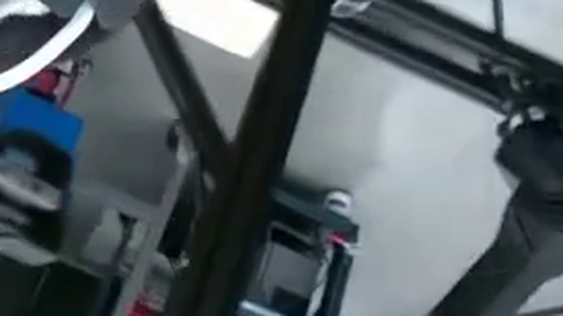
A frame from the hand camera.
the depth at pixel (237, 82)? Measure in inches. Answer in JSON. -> {"answer_in": 82.6}
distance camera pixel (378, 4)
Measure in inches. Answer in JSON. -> {"answer_in": 23.3}
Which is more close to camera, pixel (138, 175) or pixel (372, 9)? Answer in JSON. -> {"answer": "pixel (372, 9)"}
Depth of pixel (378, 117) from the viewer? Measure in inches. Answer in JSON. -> {"answer_in": 83.5}
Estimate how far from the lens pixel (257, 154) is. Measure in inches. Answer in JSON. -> {"answer_in": 19.0}
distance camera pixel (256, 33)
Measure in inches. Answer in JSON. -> {"answer_in": 27.4}
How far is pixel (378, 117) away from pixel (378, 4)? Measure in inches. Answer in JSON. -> {"answer_in": 60.7}
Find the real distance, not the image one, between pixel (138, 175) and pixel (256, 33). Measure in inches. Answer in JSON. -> {"answer_in": 93.5}
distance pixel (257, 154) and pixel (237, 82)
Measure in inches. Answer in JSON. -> {"answer_in": 64.5}
